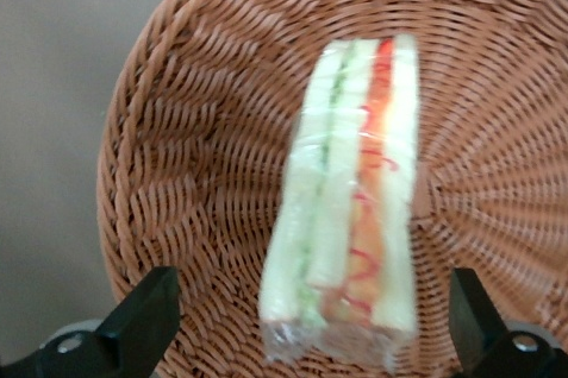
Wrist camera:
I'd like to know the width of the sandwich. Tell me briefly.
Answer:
The span of the sandwich from edge to edge is 5 cm.
